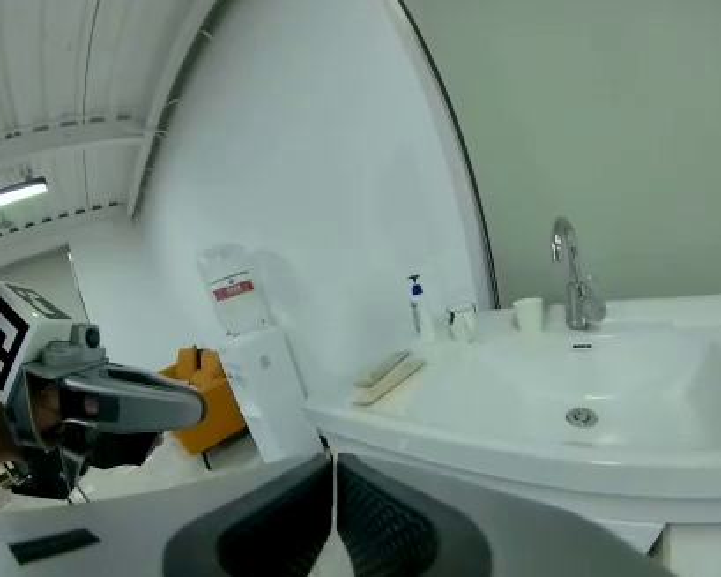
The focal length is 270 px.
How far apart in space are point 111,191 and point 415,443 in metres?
4.120

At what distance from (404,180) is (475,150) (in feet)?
0.850

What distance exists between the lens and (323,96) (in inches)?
35.66

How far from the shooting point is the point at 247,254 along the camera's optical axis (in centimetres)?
137.5

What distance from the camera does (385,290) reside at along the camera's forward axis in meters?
0.944

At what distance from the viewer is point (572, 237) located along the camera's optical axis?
19.88 inches

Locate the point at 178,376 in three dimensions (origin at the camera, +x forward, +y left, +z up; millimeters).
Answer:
(2389, 1958, -908)

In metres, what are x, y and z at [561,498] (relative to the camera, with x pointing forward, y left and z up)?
(0.244, -0.278, -0.266)

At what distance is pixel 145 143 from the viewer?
1925 millimetres

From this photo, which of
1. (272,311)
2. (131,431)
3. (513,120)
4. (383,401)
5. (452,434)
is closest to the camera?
(131,431)

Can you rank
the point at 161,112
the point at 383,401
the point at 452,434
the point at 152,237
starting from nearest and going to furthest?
the point at 452,434, the point at 383,401, the point at 161,112, the point at 152,237

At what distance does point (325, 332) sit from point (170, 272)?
99.47 inches

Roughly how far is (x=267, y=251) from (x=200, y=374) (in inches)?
59.35

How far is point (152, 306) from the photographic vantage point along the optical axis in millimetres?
2958

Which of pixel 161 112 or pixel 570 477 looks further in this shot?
pixel 161 112

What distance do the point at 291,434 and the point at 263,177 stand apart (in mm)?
1336

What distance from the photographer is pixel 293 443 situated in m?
1.258

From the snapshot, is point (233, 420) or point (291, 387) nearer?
point (291, 387)

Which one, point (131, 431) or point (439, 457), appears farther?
point (439, 457)

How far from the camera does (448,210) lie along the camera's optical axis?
0.750m

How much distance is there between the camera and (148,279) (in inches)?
117.17

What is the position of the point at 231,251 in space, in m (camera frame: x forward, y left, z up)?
(1.298, 0.661, 0.205)

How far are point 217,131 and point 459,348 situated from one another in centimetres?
172.4
